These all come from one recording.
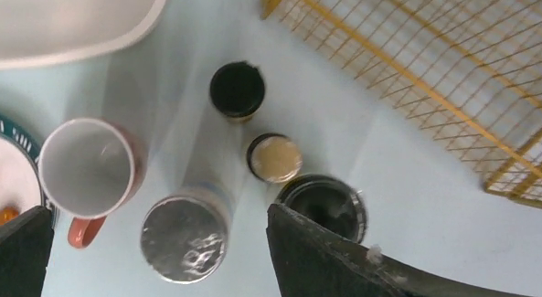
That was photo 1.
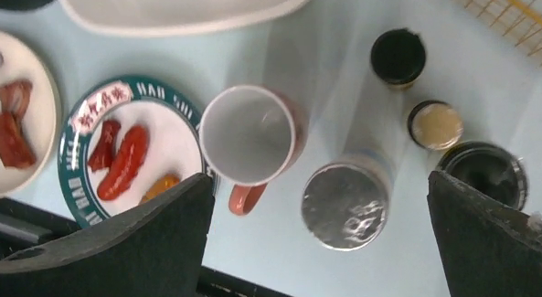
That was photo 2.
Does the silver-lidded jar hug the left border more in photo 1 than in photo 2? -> yes
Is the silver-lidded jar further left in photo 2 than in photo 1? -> no
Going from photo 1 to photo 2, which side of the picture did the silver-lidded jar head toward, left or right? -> right
